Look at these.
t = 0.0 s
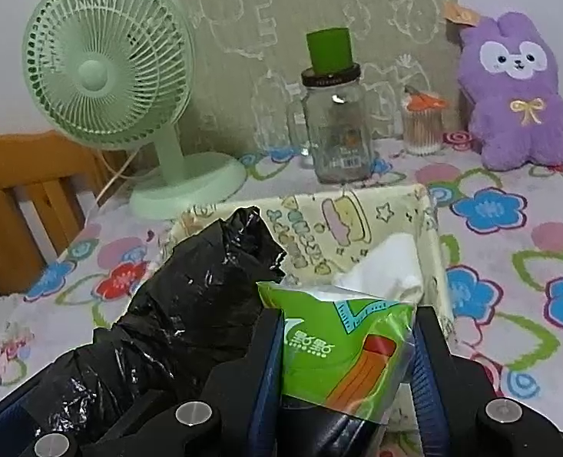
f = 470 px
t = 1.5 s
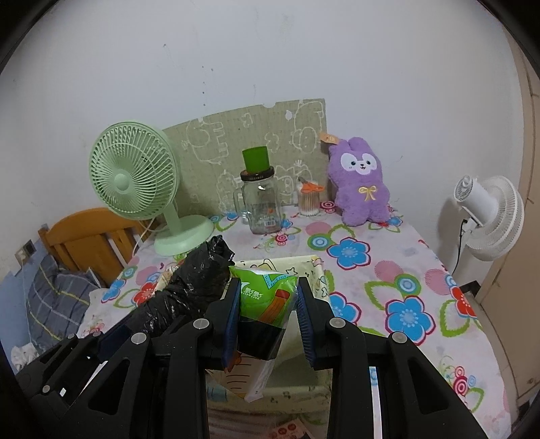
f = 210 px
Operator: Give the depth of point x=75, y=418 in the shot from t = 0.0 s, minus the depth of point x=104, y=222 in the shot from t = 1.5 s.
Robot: -47.8 cm.
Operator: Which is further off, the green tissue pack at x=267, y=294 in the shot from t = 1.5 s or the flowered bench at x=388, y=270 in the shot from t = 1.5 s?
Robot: The flowered bench.
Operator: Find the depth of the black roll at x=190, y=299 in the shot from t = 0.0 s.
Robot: 13.8 cm.
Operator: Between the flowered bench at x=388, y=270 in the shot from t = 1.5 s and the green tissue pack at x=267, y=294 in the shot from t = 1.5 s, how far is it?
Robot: 29.1 cm.
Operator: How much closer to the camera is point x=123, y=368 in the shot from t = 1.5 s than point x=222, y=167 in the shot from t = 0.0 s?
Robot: 60.6 cm.
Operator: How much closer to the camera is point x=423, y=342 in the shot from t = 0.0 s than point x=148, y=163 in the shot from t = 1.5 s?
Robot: 21.3 cm.
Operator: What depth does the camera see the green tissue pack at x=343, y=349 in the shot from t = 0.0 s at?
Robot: 10.3 cm.
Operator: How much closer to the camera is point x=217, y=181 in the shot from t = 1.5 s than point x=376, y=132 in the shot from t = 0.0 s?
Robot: 13.2 cm.
